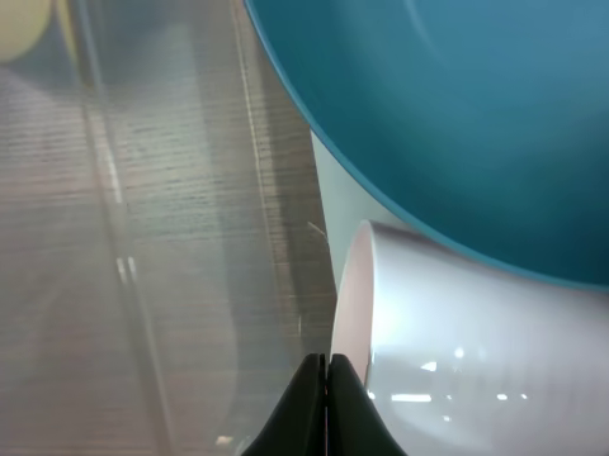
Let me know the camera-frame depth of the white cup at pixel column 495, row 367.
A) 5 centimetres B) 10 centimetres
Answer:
B
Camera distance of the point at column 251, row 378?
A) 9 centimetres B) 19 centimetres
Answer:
B
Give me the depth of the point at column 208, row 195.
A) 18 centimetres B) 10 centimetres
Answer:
A
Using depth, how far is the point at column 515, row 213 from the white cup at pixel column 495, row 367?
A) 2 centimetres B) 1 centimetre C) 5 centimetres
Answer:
C
